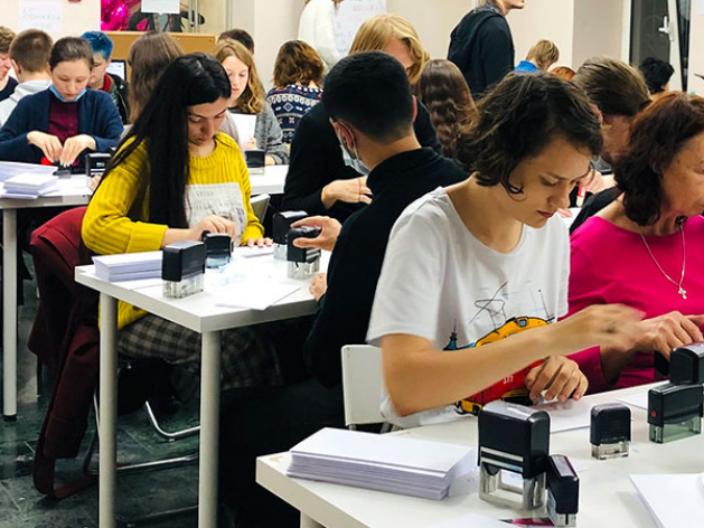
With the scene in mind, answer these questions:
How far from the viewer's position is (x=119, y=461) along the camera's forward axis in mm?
4100

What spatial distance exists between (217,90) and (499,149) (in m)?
1.57

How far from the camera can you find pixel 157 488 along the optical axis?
3822mm

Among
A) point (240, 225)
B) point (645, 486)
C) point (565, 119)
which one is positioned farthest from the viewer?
point (240, 225)

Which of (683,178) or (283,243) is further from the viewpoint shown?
(283,243)

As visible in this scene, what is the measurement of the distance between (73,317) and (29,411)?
1191 millimetres

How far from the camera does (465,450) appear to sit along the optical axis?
5.80ft

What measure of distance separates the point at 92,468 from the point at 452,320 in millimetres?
2106

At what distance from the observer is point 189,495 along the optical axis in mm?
3761

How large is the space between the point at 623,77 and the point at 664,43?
22.1ft

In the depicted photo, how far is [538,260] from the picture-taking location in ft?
7.49

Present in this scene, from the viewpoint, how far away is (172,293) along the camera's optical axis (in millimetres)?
2876

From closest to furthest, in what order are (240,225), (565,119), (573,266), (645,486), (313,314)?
1. (645,486)
2. (565,119)
3. (573,266)
4. (313,314)
5. (240,225)

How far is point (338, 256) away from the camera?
242cm

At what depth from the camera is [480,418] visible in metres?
1.66

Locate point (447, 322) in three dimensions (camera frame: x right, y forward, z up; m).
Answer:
(0.17, 2.16, -0.10)

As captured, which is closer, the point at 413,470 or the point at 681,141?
the point at 413,470

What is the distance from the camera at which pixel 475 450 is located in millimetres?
1817

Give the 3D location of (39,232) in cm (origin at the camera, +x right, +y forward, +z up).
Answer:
(-89, 355, 9)

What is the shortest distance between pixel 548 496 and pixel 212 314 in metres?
1.25

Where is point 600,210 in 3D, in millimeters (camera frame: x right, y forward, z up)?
(571, 2754, 122)

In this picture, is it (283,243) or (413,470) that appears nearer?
(413,470)

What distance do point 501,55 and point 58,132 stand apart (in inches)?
96.2
